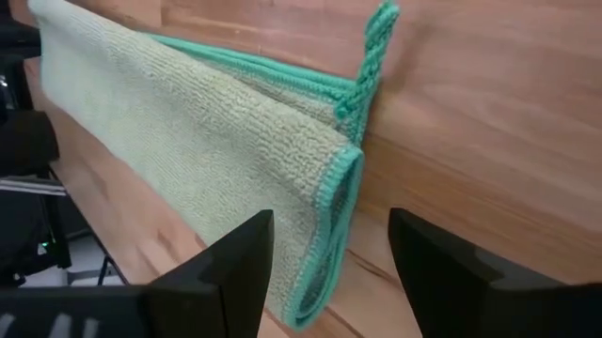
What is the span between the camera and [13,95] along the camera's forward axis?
54.2 centimetres

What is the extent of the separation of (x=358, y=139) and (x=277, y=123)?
0.112ft

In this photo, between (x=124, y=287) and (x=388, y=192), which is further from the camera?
(x=388, y=192)

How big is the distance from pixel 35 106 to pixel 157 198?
48.5 centimetres

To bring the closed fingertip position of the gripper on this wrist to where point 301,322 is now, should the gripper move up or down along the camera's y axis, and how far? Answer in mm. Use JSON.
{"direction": "down", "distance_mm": 53}

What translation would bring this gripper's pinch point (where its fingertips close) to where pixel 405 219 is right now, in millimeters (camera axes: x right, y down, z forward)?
(20, -4, -15)

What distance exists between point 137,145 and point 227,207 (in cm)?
10.2

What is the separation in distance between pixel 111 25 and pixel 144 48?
0.05 meters

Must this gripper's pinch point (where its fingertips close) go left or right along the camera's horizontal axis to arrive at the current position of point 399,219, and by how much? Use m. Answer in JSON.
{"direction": "right", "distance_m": 0.019}

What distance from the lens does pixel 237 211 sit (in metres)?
0.16

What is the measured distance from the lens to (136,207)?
300 mm

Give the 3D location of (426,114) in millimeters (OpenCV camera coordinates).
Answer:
(37, -18, 95)

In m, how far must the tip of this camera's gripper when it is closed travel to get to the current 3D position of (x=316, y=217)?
0.01

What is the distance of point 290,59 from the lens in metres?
0.13

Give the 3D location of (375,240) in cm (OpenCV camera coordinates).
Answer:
(2.7, 2.7, 12.0)

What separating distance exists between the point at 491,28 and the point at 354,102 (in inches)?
1.75

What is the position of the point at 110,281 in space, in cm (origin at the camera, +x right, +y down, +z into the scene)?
(-27.4, 15.4, 42.3)

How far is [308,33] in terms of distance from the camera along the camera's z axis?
117 millimetres

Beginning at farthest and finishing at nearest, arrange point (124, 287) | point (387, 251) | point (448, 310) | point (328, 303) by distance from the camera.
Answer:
point (328, 303) > point (387, 251) > point (448, 310) > point (124, 287)

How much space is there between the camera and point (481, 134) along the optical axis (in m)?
0.09

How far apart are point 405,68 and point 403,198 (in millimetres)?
44

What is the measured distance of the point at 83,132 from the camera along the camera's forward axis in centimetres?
36.9

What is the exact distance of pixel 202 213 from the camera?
0.587 ft

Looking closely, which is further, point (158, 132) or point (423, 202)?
point (158, 132)

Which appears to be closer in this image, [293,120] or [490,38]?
[490,38]

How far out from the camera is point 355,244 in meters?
0.13

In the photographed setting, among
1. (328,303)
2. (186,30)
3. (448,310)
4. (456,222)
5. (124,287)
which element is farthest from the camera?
(186,30)
